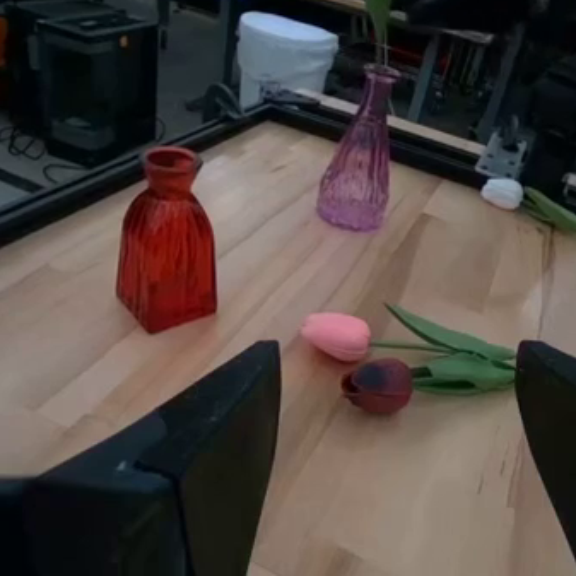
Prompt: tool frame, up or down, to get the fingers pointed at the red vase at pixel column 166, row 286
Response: To aim directly at the red vase at pixel column 166, row 286, the end effector must shift, in its own frame, down.

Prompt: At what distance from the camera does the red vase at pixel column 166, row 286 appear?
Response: The camera sees the red vase at pixel column 166, row 286 at a depth of 34.5 centimetres.

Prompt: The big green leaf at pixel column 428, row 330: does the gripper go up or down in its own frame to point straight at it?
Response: In the gripper's own frame, the vertical direction toward the big green leaf at pixel column 428, row 330 is down.

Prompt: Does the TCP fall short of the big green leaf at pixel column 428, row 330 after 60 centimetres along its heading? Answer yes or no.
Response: No

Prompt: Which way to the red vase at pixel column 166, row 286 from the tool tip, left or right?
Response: The side of the gripper that the red vase at pixel column 166, row 286 is on is the left.

